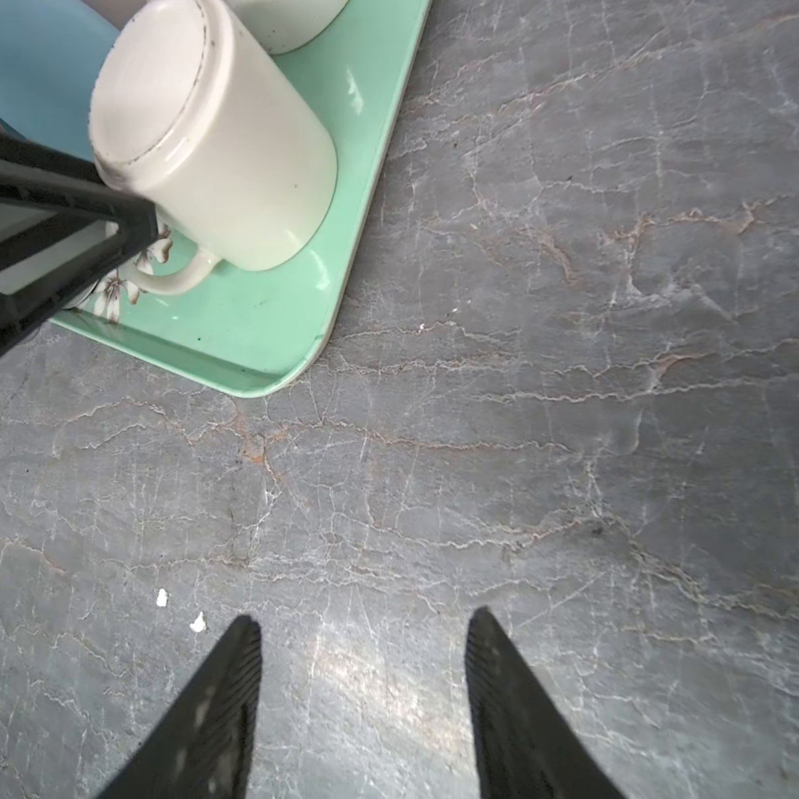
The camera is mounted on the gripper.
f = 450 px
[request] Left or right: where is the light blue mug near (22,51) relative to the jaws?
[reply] left
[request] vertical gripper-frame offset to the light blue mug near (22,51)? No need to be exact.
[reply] 12 cm up
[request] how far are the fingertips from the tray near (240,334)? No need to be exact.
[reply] about 18 cm
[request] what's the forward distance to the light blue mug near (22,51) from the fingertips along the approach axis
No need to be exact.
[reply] about 20 cm
